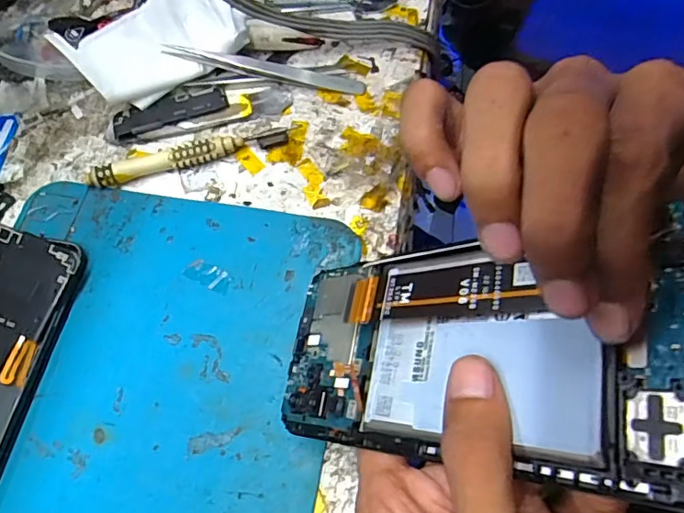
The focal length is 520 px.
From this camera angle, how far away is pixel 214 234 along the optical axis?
0.942ft

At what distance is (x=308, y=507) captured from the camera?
0.764 ft

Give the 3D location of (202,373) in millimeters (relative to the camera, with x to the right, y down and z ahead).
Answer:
(-69, 57, 257)

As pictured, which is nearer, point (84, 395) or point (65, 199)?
point (84, 395)

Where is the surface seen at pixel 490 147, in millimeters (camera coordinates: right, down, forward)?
(35, -26, 125)

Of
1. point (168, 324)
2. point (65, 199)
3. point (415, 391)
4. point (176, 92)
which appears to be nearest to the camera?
point (415, 391)

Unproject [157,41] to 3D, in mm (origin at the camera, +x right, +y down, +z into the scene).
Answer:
(-117, -136, 320)

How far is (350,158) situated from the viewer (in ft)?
1.00

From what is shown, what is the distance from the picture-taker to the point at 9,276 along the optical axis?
26.9 cm

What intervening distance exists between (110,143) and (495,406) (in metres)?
0.28

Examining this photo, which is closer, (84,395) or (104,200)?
(84,395)

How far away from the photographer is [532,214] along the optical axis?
118 mm

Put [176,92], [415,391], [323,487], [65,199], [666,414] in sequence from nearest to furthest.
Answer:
[666,414] < [415,391] < [323,487] < [65,199] < [176,92]

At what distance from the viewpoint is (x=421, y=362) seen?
0.18 meters

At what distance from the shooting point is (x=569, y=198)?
0.11 m

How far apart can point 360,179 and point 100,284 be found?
0.15m

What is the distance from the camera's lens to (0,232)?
0.906 ft

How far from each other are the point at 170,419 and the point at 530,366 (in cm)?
17.4

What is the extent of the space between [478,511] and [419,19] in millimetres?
317

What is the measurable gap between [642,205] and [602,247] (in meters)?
0.01

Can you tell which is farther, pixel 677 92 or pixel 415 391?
pixel 415 391

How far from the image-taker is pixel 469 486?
13.3cm

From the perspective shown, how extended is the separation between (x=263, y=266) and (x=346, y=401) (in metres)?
0.10
